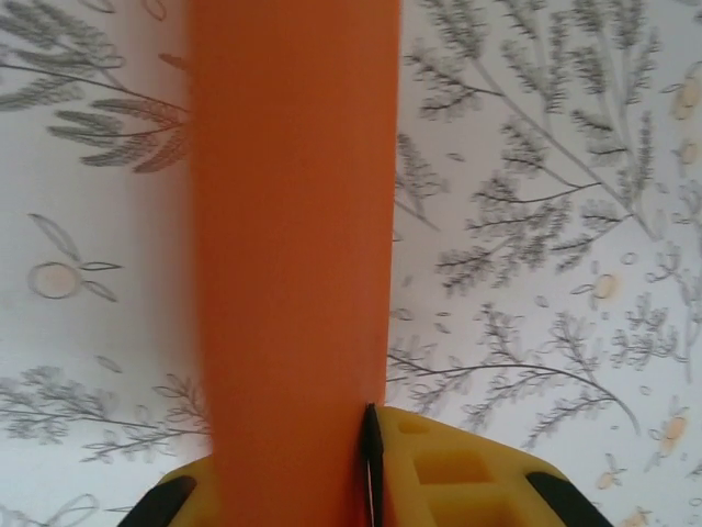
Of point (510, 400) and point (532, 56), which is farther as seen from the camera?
point (510, 400)

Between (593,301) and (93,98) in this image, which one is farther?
(593,301)

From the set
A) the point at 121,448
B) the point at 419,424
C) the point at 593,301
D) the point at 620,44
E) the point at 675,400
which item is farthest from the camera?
the point at 675,400

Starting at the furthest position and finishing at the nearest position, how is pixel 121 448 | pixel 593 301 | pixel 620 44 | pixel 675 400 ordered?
pixel 675 400 > pixel 593 301 > pixel 620 44 > pixel 121 448

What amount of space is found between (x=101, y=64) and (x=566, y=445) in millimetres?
187

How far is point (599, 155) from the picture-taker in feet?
0.436

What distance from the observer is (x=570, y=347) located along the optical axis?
149mm

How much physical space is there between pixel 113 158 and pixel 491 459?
8.9 cm

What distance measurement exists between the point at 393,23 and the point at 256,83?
3.6 centimetres

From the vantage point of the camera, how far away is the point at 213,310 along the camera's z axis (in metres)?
0.099

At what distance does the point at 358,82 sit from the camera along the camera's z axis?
99 mm

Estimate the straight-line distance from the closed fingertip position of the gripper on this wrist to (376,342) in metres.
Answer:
0.027

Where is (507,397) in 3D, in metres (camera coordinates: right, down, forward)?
(0.052, 0.045, 0.144)

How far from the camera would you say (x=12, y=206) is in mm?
81

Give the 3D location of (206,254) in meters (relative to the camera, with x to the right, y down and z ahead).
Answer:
(-0.033, -0.002, 0.096)

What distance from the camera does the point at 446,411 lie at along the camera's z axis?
0.443 ft

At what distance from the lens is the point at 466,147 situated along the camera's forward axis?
0.376ft

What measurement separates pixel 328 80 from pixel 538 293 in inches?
3.63

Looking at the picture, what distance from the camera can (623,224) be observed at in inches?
5.68

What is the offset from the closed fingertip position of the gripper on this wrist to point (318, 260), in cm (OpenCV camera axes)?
(-1.0, -3.6, 0.8)

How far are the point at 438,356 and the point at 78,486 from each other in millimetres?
97

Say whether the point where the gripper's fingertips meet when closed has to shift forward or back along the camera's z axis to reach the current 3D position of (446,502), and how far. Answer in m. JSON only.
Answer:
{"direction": "back", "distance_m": 0.036}

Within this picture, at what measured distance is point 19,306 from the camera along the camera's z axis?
0.086m

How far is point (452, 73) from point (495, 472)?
9.1cm

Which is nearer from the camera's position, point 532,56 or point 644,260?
point 532,56

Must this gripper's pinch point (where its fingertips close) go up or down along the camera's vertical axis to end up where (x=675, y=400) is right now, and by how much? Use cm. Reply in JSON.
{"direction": "down", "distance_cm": 2.3}

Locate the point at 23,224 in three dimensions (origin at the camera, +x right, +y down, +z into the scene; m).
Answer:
(-0.065, -0.008, 0.083)
